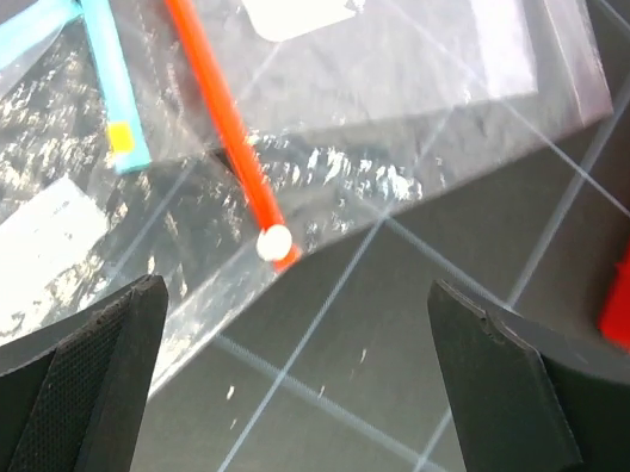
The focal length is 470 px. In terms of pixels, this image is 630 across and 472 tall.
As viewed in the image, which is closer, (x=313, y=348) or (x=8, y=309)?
(x=8, y=309)

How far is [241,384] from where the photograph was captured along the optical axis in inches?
9.81

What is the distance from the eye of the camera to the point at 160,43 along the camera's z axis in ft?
0.777

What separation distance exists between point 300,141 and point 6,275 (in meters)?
0.160

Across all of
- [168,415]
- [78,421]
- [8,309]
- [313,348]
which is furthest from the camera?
[313,348]

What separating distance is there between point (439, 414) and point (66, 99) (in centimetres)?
26.8

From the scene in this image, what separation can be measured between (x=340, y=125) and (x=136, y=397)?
0.618 ft

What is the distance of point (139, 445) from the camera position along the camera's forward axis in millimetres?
234

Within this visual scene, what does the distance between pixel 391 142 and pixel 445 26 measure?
0.081 meters

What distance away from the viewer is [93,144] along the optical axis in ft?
0.747

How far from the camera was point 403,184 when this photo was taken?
0.907 feet

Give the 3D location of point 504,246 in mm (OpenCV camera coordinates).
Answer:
(119, 6, 296)

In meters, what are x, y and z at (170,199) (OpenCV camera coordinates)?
(-0.074, -0.019, 0.239)

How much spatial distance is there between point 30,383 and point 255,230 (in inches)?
6.97

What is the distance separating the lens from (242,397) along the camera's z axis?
0.249 meters

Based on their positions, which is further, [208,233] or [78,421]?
[208,233]

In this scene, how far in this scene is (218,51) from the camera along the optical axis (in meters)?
0.246

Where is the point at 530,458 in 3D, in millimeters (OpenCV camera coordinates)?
(40, 41, 86)

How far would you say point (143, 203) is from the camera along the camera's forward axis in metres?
0.235

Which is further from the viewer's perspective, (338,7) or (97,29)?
(338,7)

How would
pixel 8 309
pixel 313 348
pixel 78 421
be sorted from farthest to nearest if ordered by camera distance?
1. pixel 313 348
2. pixel 8 309
3. pixel 78 421

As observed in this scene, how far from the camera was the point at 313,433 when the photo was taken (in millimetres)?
260

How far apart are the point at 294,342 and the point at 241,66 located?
0.500ft
